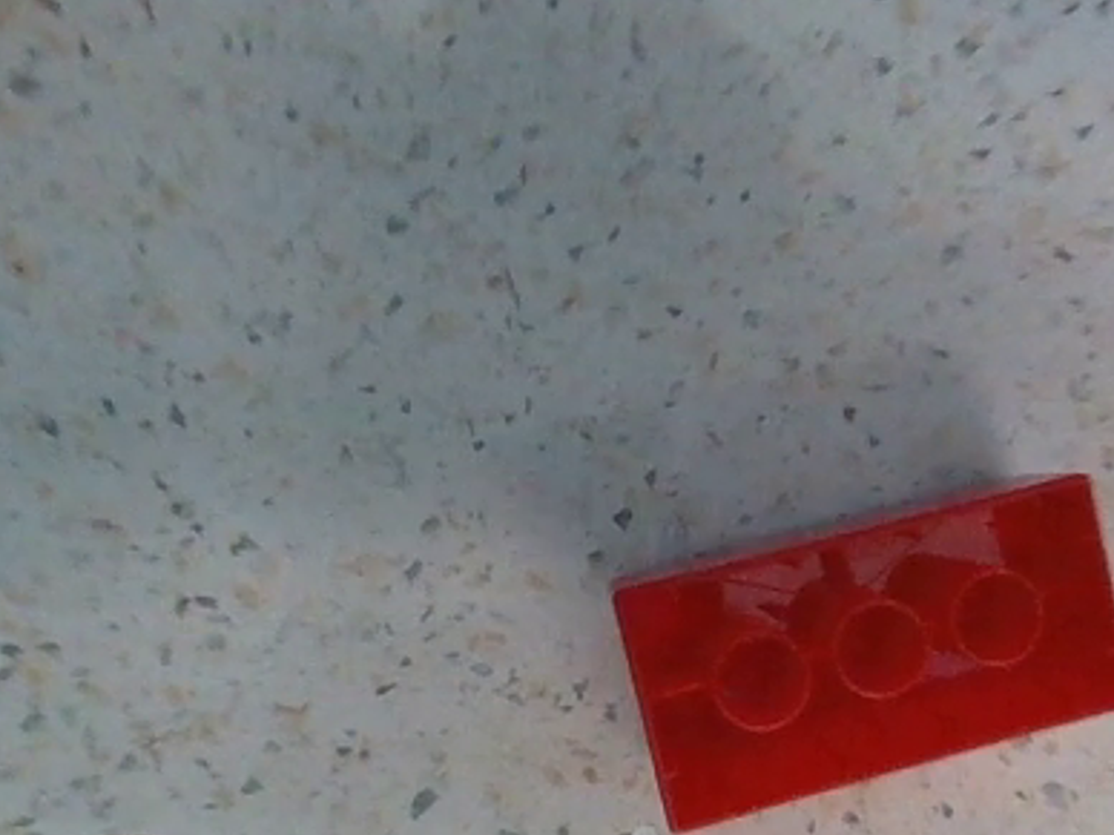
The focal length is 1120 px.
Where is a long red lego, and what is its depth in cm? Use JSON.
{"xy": [862, 652], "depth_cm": 14.4}
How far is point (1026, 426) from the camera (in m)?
0.168
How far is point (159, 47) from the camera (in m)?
0.154
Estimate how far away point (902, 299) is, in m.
0.166
